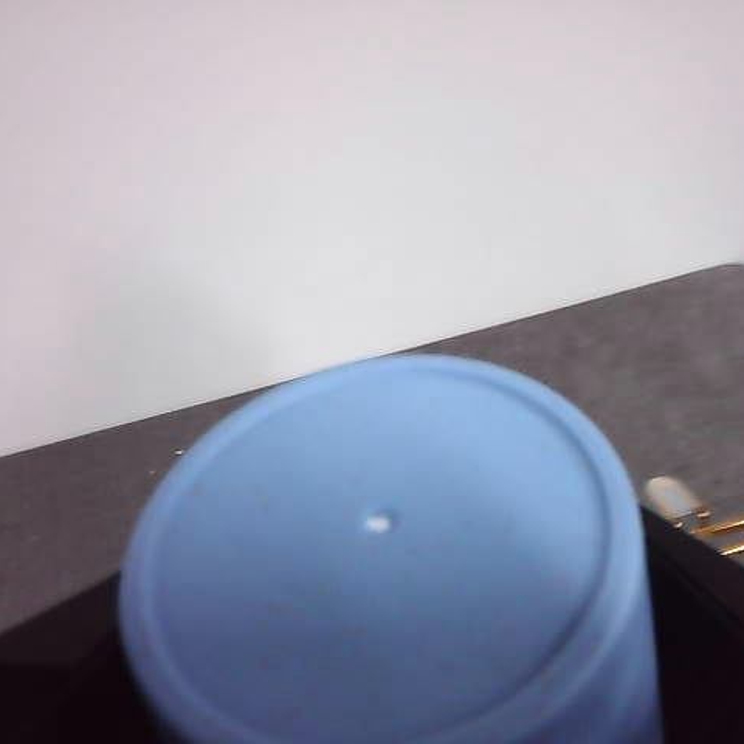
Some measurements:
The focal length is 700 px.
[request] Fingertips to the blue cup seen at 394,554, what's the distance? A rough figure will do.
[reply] I estimate 6 cm.
